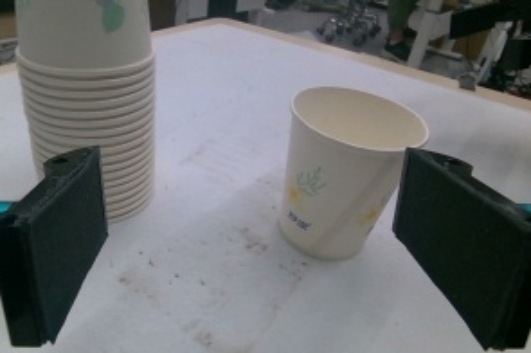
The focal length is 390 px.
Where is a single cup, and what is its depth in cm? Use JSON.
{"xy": [344, 175], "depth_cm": 19.0}
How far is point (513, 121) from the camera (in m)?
0.434
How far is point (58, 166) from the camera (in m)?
0.092
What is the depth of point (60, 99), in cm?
18.9
